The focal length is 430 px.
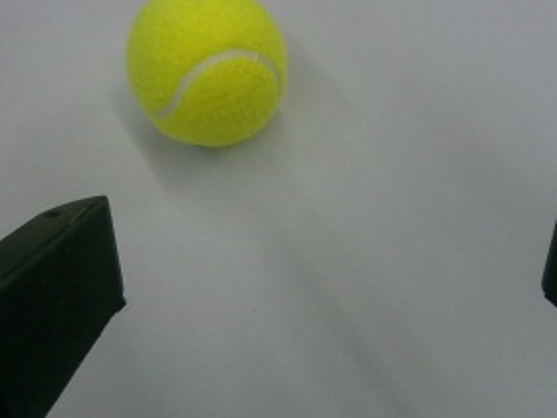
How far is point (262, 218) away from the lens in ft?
0.652

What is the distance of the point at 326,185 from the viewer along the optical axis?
0.206 metres

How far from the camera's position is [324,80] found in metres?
0.228

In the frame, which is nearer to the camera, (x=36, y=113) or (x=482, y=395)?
(x=482, y=395)

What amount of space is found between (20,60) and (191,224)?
12.8 centimetres

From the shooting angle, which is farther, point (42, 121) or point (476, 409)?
point (42, 121)

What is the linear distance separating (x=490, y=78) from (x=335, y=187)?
0.111m

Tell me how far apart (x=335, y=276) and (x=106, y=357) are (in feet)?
0.329

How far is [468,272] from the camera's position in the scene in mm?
191

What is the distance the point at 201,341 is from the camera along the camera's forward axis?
0.585ft

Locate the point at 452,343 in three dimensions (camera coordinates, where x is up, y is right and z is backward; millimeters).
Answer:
(-58, 75, -179)

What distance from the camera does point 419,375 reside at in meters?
0.174

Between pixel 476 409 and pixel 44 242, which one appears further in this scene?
pixel 476 409

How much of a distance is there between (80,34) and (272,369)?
198 mm

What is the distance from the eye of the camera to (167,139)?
0.697ft

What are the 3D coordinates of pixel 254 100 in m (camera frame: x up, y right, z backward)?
(0.043, -0.009, -0.170)

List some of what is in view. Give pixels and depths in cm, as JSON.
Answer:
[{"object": "ball", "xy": [209, 64], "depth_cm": 15.8}]

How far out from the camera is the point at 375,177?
8.18 inches
